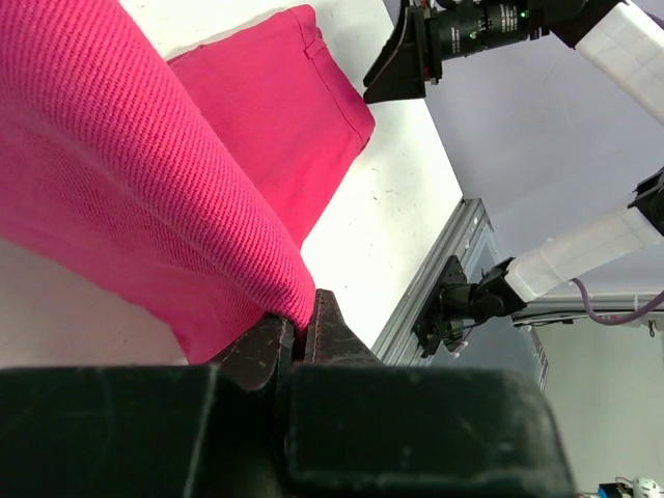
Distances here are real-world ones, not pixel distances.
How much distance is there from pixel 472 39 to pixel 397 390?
0.54 meters

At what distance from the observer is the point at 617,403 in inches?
63.69

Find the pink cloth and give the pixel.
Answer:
[136,198]

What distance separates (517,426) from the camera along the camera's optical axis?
0.03 meters

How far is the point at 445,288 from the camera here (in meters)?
0.72

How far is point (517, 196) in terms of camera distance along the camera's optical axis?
84.5 centimetres

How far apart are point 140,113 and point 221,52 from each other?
0.38 meters

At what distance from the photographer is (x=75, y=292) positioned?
315 mm

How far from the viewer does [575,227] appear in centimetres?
54.2

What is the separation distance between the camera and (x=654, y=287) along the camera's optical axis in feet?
2.67

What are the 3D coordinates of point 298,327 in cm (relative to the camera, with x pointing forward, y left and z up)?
(10.7, 0.7, -2.0)

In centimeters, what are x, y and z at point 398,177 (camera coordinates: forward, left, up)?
(67.3, -12.3, 12.4)

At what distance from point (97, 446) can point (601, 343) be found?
6.950 feet

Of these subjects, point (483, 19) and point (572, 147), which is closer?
point (483, 19)

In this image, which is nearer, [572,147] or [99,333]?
[99,333]

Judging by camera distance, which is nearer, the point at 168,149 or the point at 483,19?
the point at 168,149

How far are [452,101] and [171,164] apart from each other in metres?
0.80

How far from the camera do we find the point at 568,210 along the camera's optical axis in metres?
0.81
